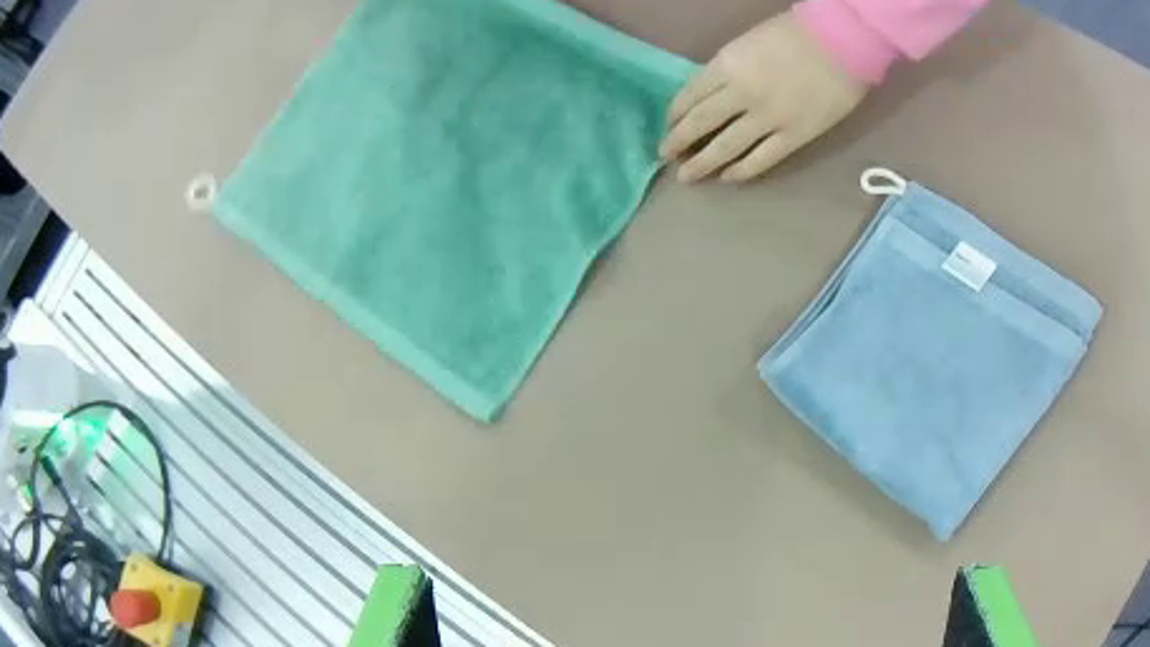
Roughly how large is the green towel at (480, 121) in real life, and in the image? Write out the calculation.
Real size: about 30.2 cm
Opposite edges: (348, 320), (558, 4)
Size in pixels = sqrt((558 - 348)^2 + (320 - 4)^2) = 379 px
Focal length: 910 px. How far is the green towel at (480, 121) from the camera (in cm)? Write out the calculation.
Depth = focal length * real size / size in pixels = 910 * 30.2 / 379 = 72.5 cm
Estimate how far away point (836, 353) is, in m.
0.59
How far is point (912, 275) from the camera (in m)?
0.61
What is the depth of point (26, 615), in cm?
78.2
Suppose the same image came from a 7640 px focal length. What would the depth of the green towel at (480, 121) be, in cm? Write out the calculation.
Depth = focal length * real size / size in pixels = 7640 * 30.2 / 379 = 608.8 cm
